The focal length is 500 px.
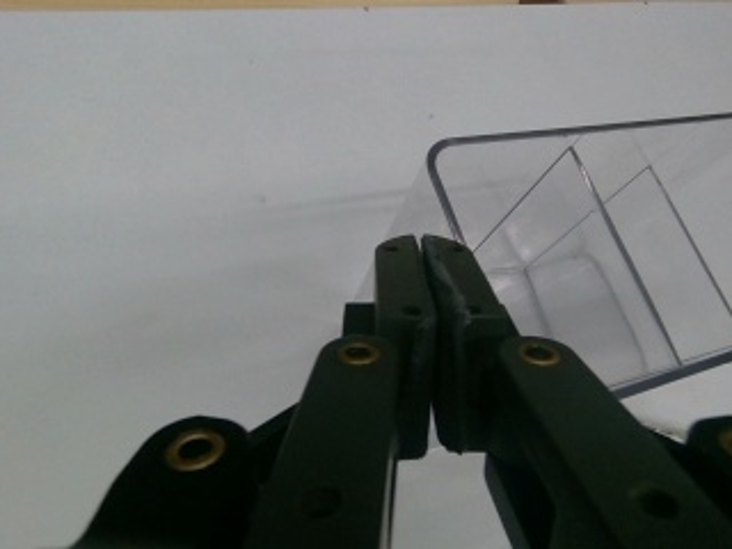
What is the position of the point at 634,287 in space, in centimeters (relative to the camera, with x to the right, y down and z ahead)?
(12.7, 0.6, 22.9)

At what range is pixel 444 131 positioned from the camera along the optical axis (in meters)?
0.244

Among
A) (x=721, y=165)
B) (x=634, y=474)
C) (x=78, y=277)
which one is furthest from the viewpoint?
(x=78, y=277)

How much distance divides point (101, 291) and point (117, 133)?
70mm

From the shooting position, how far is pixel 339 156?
8.85 inches

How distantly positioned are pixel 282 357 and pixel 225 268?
0.136ft

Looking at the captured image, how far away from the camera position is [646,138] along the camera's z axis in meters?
0.133

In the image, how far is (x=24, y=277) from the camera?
0.177 m

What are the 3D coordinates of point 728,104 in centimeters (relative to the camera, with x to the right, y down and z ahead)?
(23.1, -10.9, 30.6)

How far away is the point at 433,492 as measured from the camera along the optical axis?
175 mm

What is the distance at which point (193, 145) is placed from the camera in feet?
0.695

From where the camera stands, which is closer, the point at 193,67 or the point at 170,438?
the point at 170,438

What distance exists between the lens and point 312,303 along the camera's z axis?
194mm

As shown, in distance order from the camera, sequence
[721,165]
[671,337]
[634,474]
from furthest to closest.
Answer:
[671,337] → [721,165] → [634,474]

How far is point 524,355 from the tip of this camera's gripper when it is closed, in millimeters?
40

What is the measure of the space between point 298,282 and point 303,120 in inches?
3.19

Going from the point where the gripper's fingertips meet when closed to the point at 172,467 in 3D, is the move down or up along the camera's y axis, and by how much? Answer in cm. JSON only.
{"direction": "down", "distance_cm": 2.0}

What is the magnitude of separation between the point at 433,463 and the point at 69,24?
243 mm

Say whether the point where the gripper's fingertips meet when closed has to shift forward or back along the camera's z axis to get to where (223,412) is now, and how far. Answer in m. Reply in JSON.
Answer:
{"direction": "forward", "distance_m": 0.061}

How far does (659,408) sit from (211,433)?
0.682 feet

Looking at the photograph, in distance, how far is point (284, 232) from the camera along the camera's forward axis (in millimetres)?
204

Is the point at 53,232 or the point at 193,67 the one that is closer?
the point at 53,232

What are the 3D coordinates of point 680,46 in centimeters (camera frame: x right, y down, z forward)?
(20.8, -15.1, 31.8)

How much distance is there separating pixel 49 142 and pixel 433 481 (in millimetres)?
196

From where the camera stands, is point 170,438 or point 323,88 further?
point 323,88

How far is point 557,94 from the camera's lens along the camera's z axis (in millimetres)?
272

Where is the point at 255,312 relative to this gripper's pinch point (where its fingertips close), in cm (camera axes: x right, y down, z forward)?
(-5.6, 1.2, 7.7)
